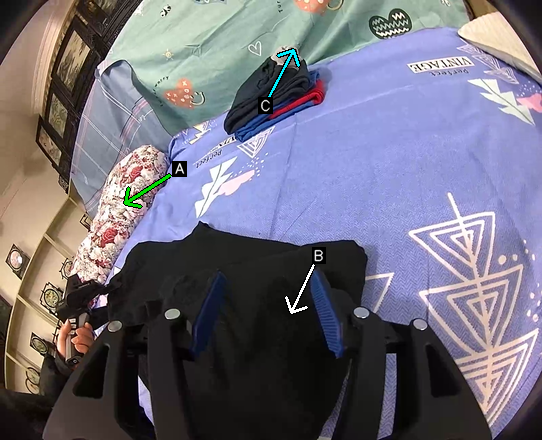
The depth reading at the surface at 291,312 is 15.1 cm.
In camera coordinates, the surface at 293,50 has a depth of 33.4 cm.
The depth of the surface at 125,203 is 64.3 cm.
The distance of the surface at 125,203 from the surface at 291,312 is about 74.9 cm.
